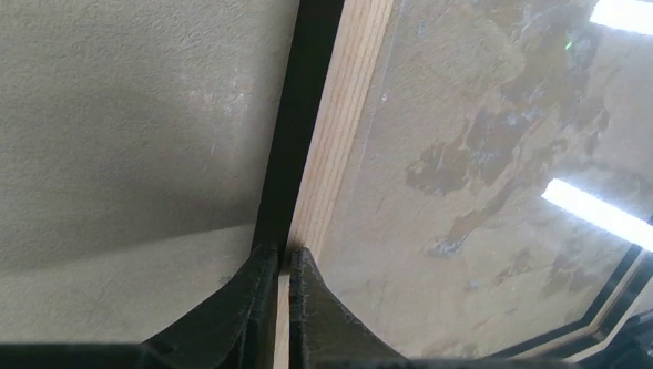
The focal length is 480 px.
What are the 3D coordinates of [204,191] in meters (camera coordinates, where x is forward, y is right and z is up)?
(0.143, -0.037, -0.002)

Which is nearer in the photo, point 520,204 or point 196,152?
point 196,152

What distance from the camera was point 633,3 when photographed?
0.655 feet

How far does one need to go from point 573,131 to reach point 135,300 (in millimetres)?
206

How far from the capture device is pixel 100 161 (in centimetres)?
12.1

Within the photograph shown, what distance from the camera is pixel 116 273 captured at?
0.143 meters

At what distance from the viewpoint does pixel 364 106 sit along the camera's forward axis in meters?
0.156

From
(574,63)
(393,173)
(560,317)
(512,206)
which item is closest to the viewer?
(393,173)

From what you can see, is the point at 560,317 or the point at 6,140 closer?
the point at 6,140

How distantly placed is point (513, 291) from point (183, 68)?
0.252m

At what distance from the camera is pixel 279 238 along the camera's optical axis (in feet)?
0.521

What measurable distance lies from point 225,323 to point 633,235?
0.352 m

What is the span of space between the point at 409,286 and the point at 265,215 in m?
0.104

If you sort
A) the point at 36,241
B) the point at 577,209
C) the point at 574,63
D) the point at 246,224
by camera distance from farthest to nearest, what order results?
the point at 577,209
the point at 574,63
the point at 246,224
the point at 36,241

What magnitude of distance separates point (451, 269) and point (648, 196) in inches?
6.82

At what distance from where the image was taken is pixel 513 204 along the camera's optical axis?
0.240 meters

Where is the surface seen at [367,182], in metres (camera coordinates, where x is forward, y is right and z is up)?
(0.177, 0.015, 0.001)

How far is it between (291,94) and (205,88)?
25 mm

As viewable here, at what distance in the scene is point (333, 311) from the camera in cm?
9.2

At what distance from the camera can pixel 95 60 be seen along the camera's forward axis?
108 mm

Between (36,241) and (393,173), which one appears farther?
(393,173)

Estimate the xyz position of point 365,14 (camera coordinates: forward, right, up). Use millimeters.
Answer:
(126, 10, 45)

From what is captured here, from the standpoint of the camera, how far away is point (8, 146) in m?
0.108
